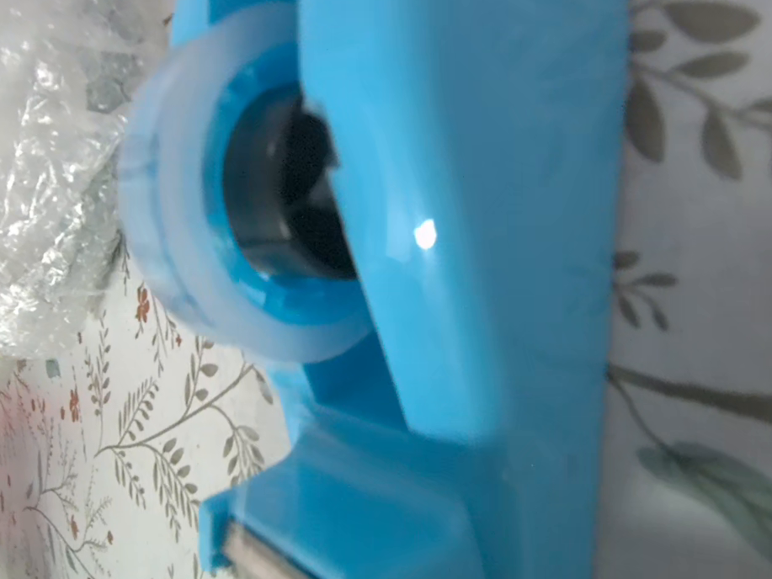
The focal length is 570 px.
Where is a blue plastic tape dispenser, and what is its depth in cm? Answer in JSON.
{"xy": [372, 160], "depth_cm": 6.0}
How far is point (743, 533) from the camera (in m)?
0.069
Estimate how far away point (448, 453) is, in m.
0.072
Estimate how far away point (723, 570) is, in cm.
7.1
